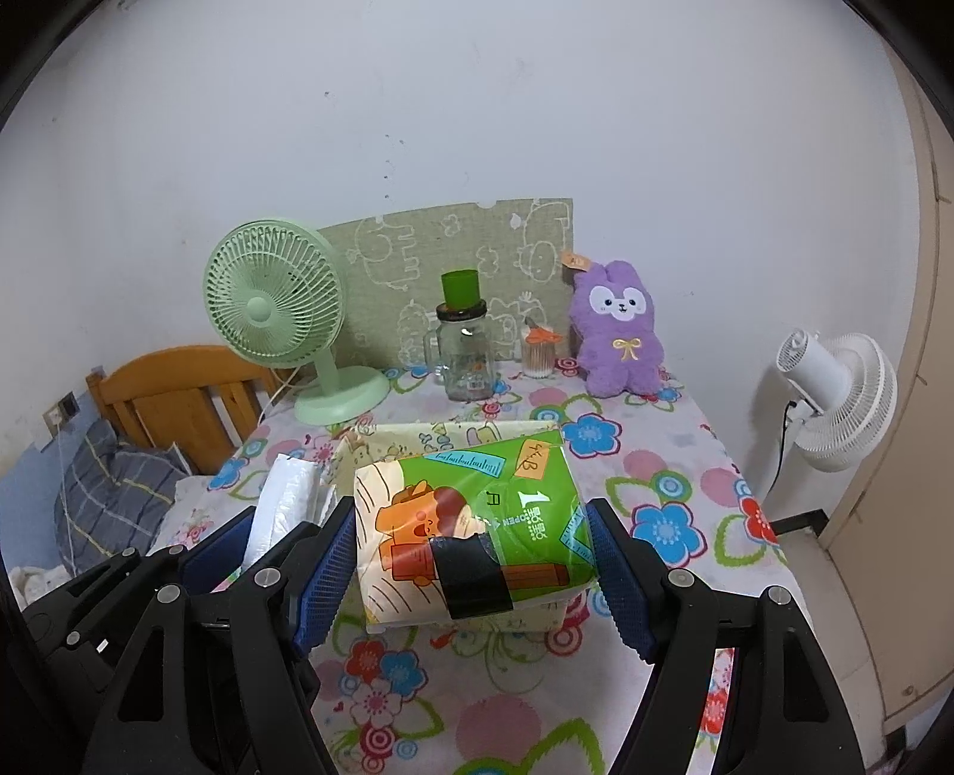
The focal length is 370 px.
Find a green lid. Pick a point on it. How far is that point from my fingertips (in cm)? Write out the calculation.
Where the fingertips would meet: pixel (477, 510), depth ≈ 12.9 cm
Green lid: pixel (462, 286), depth ≈ 47.2 cm
Forward = object depth − fingertip depth = 47.2 − 12.9 = 34.3 cm
Right of the fingertips ≈ -1.7 cm
Down from the fingertips ≈ -20.0 cm
Straight-line distance = √(forward² + right² + down²) = √(34.3² + (-1.7)² + (-20.0)²) = 39.7 cm
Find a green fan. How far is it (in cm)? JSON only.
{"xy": [273, 286], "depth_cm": 38.0}
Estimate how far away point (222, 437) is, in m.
0.80
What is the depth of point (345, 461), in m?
0.32
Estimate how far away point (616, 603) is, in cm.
8.1
